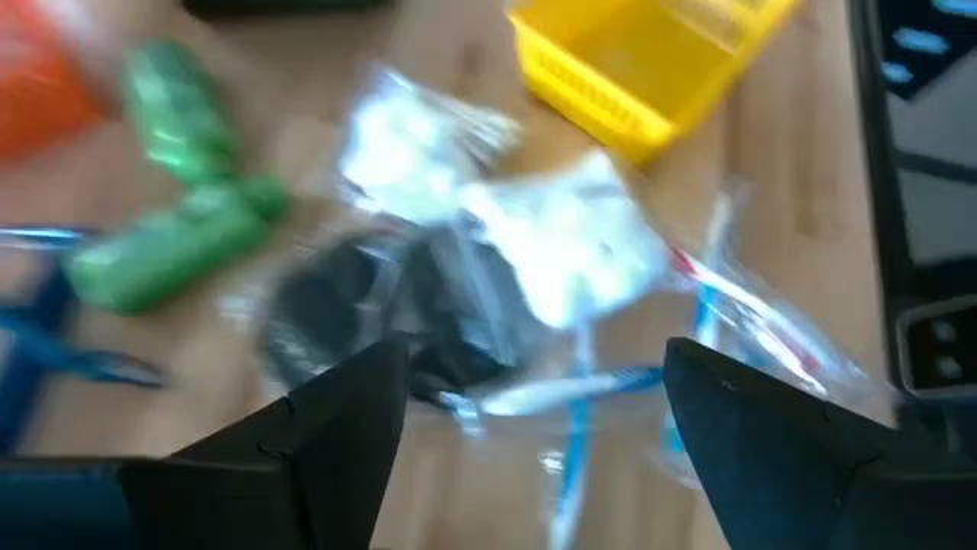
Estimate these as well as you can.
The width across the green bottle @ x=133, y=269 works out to 3.6 cm.
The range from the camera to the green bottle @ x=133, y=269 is 23.0 cm.
